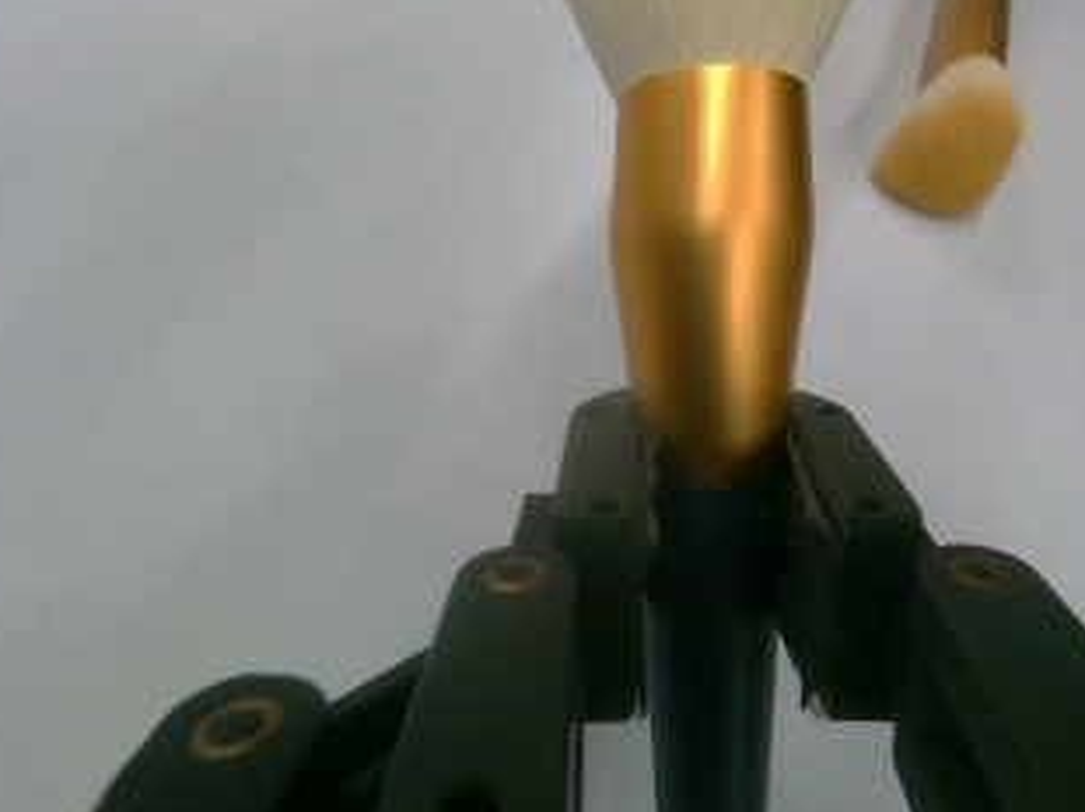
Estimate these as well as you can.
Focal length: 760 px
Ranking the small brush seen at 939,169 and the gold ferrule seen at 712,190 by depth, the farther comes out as the small brush.
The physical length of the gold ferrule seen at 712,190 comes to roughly 1.6 inches.
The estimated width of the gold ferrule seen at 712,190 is 0.8 inches.
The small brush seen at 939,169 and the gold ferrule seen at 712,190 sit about 5.2 inches from each other.
